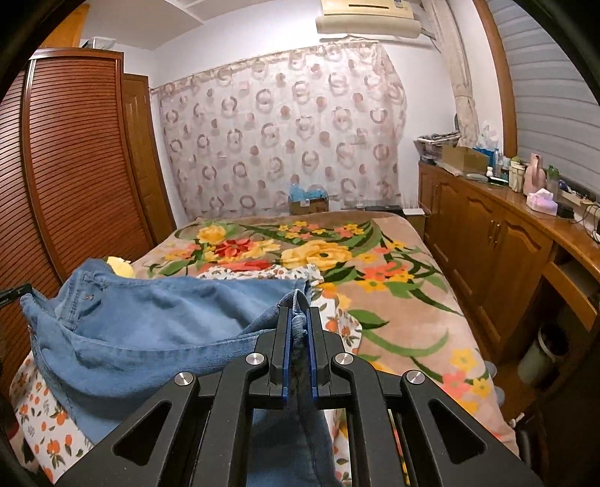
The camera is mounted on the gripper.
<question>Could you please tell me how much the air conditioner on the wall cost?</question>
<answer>I can't tell from the photo.</answer>
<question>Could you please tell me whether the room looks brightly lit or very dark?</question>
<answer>Brightly lit</answer>
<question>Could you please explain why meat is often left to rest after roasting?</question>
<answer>Resting lets the juices settle back through the meat, so less runs out when it is carved.</answer>
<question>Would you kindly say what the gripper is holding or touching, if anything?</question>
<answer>The gripper is holding a piece of blue denim clothing between its jaws.</answer>
<question>Depth order question: does the spot at pixel (152,118) come after the long wooden cabinet at (487,232) going away from the camera? Reply YES or NO.</question>
<answer>YES</answer>
